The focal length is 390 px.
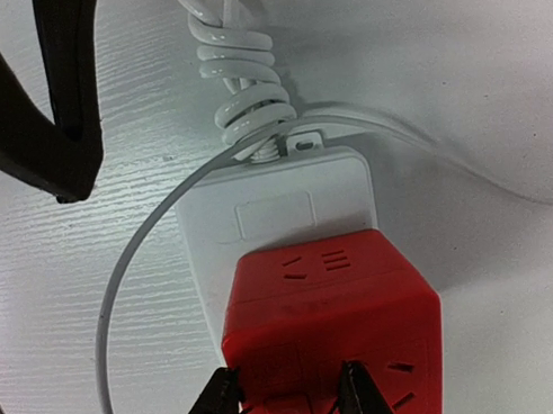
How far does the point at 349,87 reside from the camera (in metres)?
0.166

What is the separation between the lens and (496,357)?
0.652 feet

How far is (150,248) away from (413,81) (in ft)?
0.489

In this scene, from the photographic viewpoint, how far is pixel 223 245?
0.150 metres

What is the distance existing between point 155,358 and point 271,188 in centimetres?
12.4

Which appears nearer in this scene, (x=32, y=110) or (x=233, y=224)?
(x=32, y=110)

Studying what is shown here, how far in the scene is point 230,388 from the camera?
3.36 inches

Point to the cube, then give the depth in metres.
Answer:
(331, 309), 0.094 metres

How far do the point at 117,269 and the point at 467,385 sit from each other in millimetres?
215

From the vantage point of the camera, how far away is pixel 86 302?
191 millimetres

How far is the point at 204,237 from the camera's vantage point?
15.0 cm

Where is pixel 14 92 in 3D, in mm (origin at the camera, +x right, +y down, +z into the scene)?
(-41, -17, 48)

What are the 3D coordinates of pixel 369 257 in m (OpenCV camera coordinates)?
(0.030, 0.016, 0.121)

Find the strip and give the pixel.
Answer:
[275,208]

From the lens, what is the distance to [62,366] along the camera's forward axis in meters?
0.202

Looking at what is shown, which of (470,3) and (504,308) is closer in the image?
(470,3)

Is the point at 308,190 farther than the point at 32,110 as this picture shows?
Yes

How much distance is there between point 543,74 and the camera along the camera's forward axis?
0.162 meters

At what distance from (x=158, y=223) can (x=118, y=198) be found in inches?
0.91
